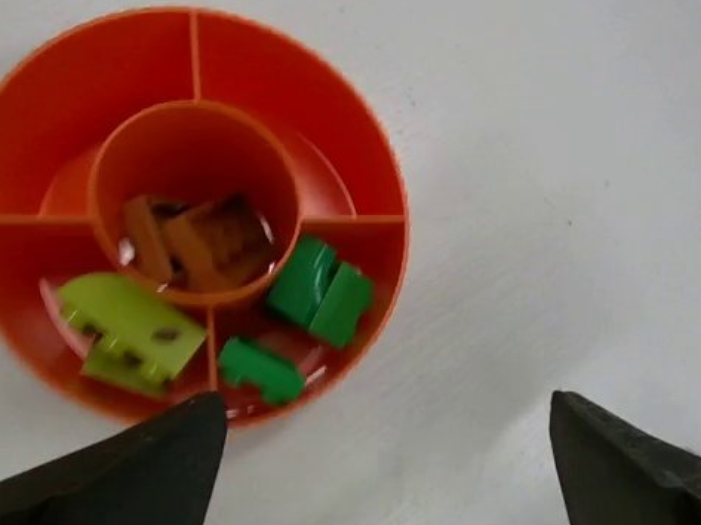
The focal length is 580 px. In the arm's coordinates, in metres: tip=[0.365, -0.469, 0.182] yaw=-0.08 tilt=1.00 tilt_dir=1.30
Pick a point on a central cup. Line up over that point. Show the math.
Central cup: pixel (188, 152)
Going straight down, the gripper lands at: (306, 399)
Gap right in the picture ≈ -0.054 m
Gap up in the picture ≈ 0.088 m
Picture right, in the arm's axes = (cos(yaw), sin(yaw)) = (cos(-0.08), sin(-0.08)) = (0.997, -0.080)
Picture up, in the arm's axes = (-sin(yaw), cos(yaw)) = (0.080, 0.997)
Move = gap right × picture right + gap up × picture up = -0.054 × (0.997, -0.080) + 0.088 × (0.080, 0.997) = (-0.047, 0.092) m
New position = tip + move = (0.365, -0.469) + (-0.047, 0.092) = (0.318, -0.377) m
Length of the move = √((-0.047)² + 0.092²) = 0.103 m
Already lined up (within 0.02 m)? 0.103 ≥ 0.02, so no
